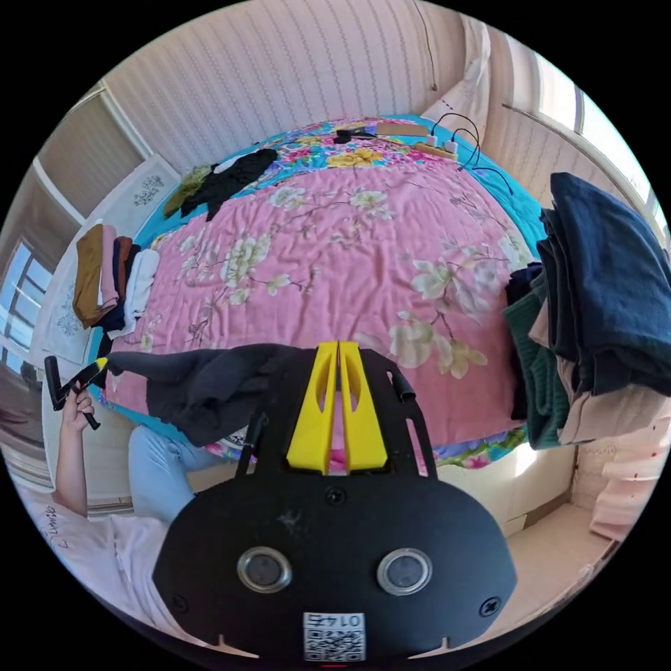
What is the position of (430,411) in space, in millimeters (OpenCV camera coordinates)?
(138, 101, 259)

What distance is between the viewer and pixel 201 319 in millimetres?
437

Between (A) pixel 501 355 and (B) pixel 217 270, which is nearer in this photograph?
(A) pixel 501 355

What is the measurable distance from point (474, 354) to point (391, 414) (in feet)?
0.914

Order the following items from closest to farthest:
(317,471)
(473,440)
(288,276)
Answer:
(317,471), (473,440), (288,276)

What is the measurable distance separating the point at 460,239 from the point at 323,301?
0.331m

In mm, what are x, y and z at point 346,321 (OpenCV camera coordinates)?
(16, -37, 335)

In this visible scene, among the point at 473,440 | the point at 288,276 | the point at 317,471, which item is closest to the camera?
the point at 317,471

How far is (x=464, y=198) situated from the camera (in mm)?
380

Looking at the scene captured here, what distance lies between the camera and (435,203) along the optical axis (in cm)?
38.9

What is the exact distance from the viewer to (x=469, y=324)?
28.4 cm

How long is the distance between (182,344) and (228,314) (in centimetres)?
17.4

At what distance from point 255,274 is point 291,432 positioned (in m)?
0.447

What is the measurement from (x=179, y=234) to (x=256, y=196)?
400 millimetres

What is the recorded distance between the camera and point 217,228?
547 mm

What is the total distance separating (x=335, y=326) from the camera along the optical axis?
33.6 centimetres

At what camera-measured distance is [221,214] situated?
1.888 ft

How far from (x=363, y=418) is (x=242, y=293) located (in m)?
0.441

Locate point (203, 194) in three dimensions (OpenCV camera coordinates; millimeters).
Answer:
(-681, -755, 687)

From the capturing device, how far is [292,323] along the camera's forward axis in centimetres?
35.9

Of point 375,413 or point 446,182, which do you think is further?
point 446,182

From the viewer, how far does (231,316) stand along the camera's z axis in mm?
407
